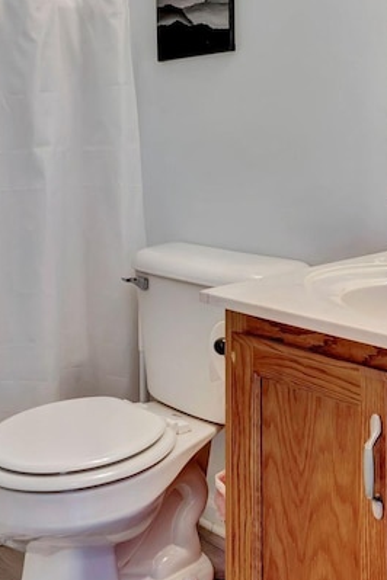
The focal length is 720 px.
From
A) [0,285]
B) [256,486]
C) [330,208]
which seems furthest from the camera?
[0,285]

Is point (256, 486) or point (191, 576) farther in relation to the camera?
point (191, 576)

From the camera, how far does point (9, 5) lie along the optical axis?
5.81 feet

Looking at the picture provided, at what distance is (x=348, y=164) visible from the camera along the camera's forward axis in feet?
5.09

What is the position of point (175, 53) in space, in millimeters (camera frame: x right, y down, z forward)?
(-49, -643, 1868)

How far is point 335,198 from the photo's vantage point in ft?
5.22

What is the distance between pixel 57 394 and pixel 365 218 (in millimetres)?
998

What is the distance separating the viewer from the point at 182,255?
1790 millimetres

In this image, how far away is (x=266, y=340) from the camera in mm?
1117

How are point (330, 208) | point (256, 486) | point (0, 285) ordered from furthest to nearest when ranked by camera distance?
point (0, 285) > point (330, 208) > point (256, 486)

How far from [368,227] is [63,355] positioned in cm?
96

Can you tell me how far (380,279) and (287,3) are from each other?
715mm

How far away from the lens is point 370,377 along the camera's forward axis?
98 centimetres

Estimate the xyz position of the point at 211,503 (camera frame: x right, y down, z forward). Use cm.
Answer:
(5, 55, 202)

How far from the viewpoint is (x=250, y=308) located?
1.11 m

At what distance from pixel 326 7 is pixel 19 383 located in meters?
1.24

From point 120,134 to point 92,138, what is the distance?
8 centimetres

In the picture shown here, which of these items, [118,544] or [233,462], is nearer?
[233,462]

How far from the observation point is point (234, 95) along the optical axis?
1747 millimetres

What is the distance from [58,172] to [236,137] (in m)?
0.52

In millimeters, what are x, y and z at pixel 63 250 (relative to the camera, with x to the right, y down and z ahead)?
(-369, -118, 2030)

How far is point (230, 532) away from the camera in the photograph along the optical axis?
4.03 ft
